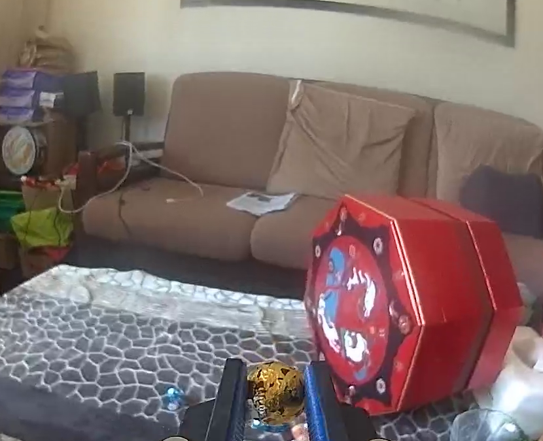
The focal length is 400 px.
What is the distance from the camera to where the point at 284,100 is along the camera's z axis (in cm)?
165.5

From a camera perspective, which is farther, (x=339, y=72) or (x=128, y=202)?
(x=339, y=72)

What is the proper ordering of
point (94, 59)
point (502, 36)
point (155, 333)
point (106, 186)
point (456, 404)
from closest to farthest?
1. point (456, 404)
2. point (155, 333)
3. point (106, 186)
4. point (502, 36)
5. point (94, 59)

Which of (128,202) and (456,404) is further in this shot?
(128,202)

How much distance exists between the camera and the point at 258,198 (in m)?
1.513

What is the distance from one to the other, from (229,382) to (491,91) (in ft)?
6.853

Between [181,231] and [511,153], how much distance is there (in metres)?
1.383

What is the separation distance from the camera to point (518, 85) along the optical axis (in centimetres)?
170.0

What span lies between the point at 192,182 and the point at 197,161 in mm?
145

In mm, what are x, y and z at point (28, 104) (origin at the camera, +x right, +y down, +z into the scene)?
(-1216, -618, 1712)

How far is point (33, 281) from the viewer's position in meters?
0.712

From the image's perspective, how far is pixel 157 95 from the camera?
76.52 inches

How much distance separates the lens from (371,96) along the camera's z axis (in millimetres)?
1663

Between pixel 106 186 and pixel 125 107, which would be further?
pixel 125 107

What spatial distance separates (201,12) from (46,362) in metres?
1.864

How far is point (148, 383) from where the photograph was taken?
1.572 feet

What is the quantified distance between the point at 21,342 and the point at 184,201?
0.872 meters

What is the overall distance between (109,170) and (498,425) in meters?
1.450

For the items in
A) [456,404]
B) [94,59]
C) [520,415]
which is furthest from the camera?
[94,59]

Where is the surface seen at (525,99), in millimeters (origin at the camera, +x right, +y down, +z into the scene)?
(1288, -658, 1703)

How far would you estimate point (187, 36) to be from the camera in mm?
1879

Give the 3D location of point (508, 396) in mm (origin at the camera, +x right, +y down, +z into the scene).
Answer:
(286, 204, 387)

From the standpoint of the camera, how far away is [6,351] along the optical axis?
490mm
